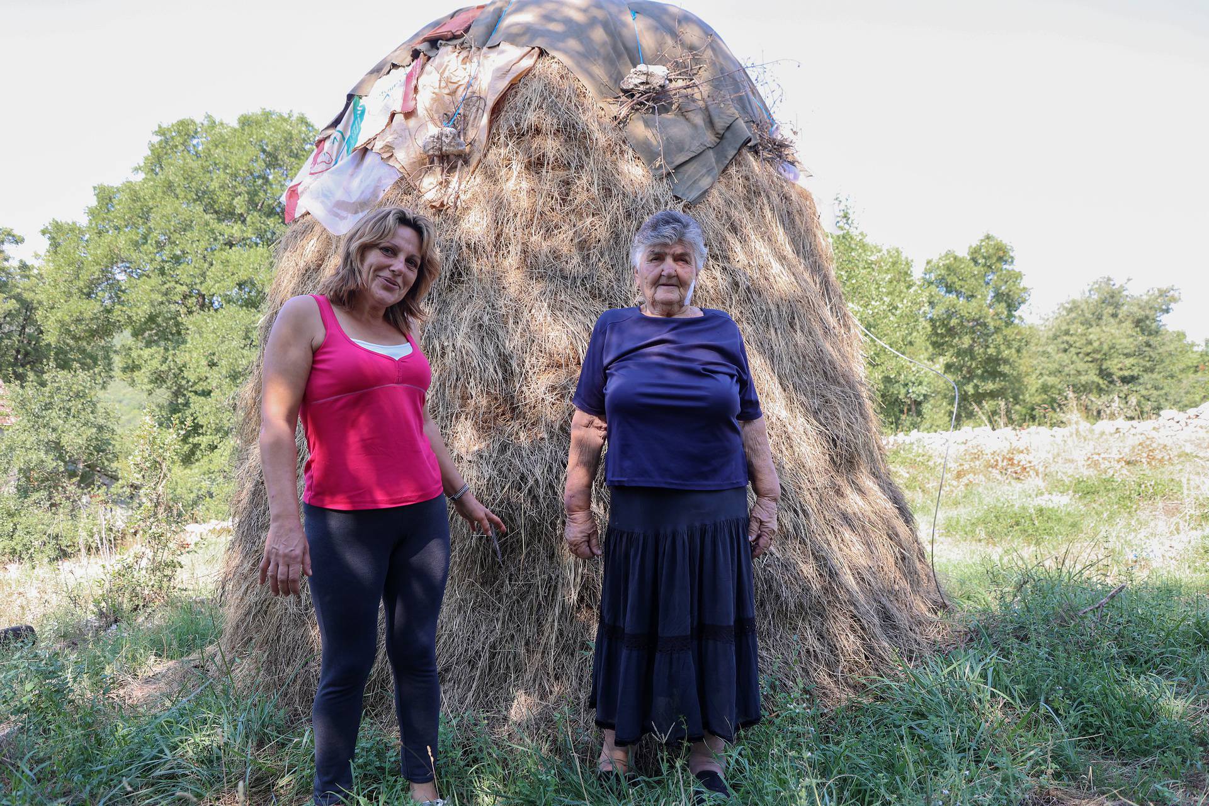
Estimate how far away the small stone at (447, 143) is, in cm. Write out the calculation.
Endpoints: (421, 146), (467, 143)
Real span ≈ 21.5 cm
Span in the image = √((467 − 421)² + (146 − 143)²) = 46 px
Focal length ≈ 710 px
Depth = focal length × real span ÷ span in the image = 710 × 21.5 ÷ 46 = 331.8 cm
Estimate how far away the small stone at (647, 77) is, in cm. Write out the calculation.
Endpoints: (620, 81), (668, 82)
Real span ≈ 23.1 cm
Span in the image = √((668 − 620)² + (82 − 81)²) = 48 px
Depth = focal length × real span ÷ span in the image = 710 × 23.1 ÷ 48 = 341.7 cm
